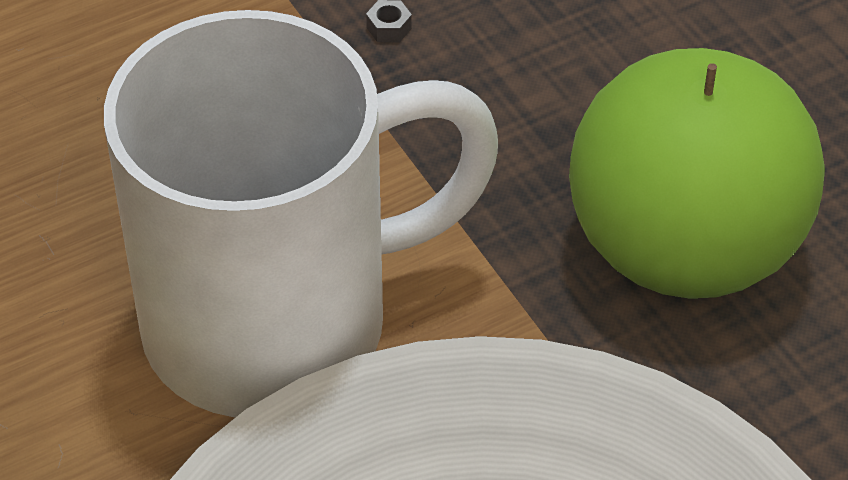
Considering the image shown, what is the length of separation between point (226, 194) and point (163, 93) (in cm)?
5.4

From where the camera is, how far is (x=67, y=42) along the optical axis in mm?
677

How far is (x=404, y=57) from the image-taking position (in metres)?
0.674

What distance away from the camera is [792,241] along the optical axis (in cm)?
58.0

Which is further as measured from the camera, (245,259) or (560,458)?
(560,458)

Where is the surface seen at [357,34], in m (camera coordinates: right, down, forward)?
(-0.022, -0.067, 0.680)

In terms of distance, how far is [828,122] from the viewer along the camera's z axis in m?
0.655

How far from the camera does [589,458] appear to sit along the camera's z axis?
56.3cm

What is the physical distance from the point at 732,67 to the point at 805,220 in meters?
0.047

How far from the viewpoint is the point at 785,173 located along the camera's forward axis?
22.37 inches

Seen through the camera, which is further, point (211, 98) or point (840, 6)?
point (840, 6)

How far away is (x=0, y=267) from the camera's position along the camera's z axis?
0.618 metres

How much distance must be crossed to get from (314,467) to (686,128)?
5.36 inches

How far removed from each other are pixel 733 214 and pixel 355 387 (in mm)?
113

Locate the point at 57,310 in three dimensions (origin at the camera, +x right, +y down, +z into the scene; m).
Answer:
(-0.107, 0.021, 0.607)

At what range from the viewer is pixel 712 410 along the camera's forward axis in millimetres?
561

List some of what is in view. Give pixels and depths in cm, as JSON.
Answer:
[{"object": "nut", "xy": [389, 13], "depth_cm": 68.2}]

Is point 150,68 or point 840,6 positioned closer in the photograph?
point 150,68
